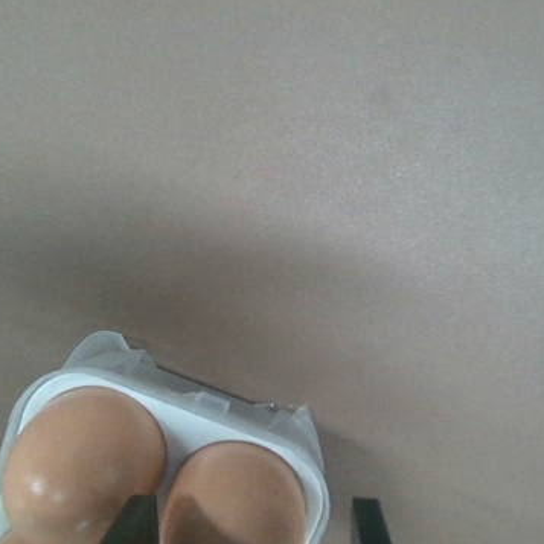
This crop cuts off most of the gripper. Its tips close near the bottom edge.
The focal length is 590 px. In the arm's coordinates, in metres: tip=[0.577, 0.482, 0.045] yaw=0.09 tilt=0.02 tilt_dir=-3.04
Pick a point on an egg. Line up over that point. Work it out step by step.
Egg: pixel (233, 512)
Spot straight below the gripper: (257, 529)
Error right in the picture ~ -0.005 m
Error up in the picture ~ 0.009 m
Picture right, in the arm's axes = (cos(yaw), sin(yaw)) = (cos(0.09), sin(0.09)) = (0.996, 0.090)
Picture up, in the arm's axes = (-sin(yaw), cos(yaw)) = (-0.090, 0.996)
Move = error right * picture right + error up * picture up = -0.005 * (0.996, 0.090) + 0.009 * (-0.090, 0.996) = (-0.006, 0.009) m
New position = tip + move = (0.577, 0.482) + (-0.006, 0.009) = (0.571, 0.491) m
Length of the move = sqrt((-0.006)**2 + 0.009**2) = 0.011 m
Lined up before the move (within 0.02 m)? 0.011 < 0.02, so yes
